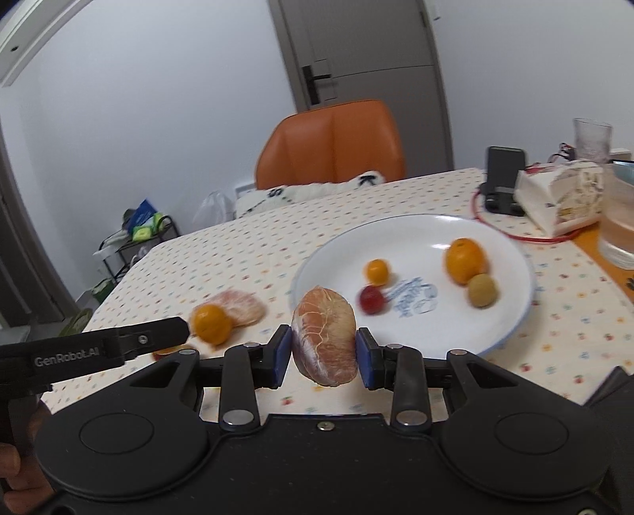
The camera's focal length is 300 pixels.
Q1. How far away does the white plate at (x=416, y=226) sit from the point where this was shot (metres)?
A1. Approximately 0.306 m

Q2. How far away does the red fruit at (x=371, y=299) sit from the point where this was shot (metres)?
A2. Approximately 0.242 m

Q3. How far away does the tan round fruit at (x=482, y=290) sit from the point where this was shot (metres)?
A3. Approximately 0.212 m

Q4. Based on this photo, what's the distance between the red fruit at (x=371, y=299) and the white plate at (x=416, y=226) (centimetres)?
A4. Approximately 11.1 cm

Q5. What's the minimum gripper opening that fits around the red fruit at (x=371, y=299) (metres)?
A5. Approximately 0.023 m

